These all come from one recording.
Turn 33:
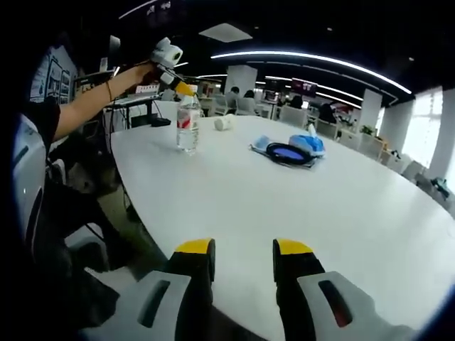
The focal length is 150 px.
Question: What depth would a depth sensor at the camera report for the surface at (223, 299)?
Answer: 4.3 inches.

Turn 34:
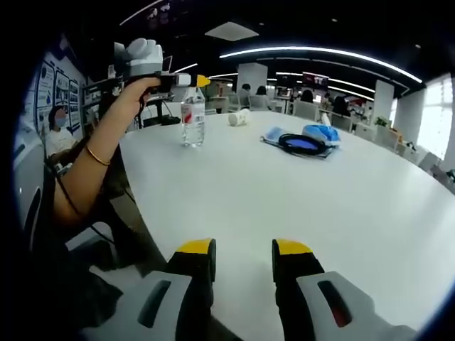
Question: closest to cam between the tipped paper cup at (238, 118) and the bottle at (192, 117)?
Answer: The bottle.

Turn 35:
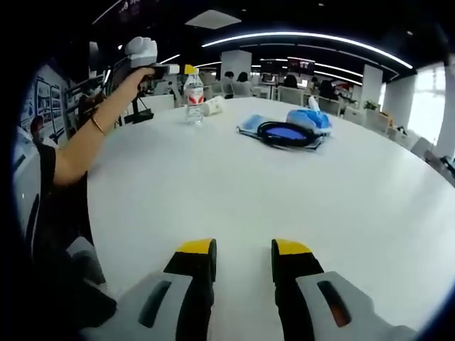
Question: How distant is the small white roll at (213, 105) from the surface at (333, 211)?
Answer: 20.1 inches.

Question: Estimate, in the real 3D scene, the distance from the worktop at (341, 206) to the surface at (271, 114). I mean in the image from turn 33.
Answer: 159.3 inches.

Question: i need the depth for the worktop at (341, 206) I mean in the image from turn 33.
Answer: 10.6 inches.

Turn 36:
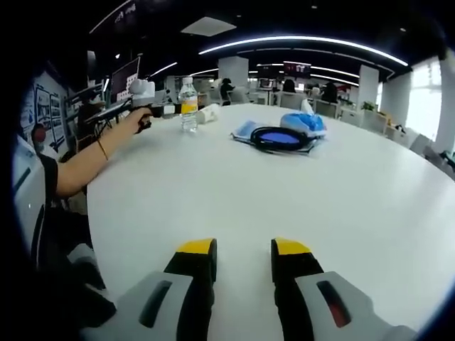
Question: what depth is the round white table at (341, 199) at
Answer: 7.4 inches.

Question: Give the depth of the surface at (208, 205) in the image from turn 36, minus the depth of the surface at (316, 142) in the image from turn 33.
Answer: -11.7 inches.

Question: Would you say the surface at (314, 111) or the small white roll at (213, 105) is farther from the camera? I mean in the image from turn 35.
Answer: The small white roll at (213, 105).

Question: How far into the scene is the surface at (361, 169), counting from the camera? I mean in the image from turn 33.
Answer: 20.6 inches.

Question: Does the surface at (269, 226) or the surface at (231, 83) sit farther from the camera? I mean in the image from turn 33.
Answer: The surface at (231, 83).

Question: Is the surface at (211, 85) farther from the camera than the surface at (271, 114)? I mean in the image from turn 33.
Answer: Yep.

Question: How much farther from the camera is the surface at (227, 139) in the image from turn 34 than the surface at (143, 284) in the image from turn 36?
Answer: 15.8 inches.

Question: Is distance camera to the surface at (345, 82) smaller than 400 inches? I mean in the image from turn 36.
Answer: Yep.

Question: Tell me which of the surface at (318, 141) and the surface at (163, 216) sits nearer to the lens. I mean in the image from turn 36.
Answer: The surface at (163, 216).

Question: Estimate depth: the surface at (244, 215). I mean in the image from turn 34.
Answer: 7.3 inches.

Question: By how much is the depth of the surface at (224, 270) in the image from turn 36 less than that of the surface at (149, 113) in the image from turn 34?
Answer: 60.6 inches.

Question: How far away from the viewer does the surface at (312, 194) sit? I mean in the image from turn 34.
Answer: 9.0 inches.

